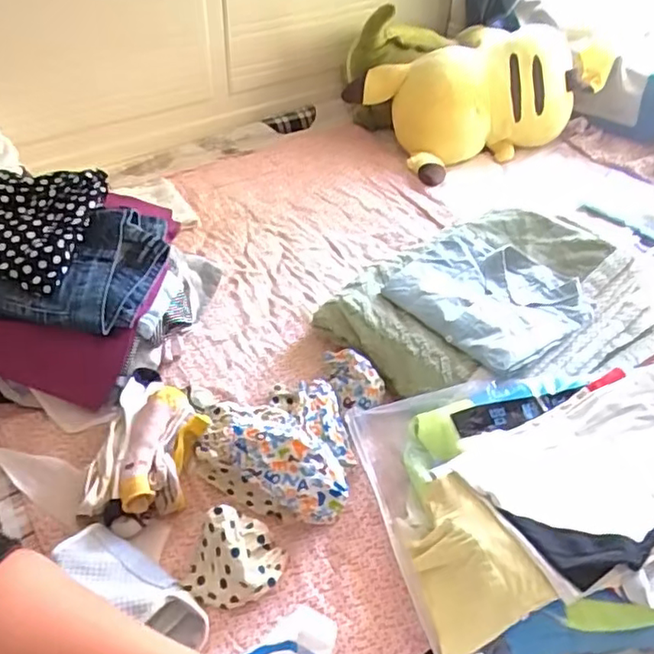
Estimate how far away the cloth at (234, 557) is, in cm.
72.9
